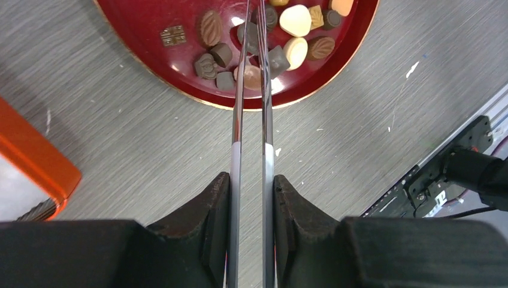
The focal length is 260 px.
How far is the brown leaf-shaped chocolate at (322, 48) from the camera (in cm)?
31.2
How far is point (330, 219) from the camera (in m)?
0.078
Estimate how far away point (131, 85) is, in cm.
25.3
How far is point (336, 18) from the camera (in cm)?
28.7
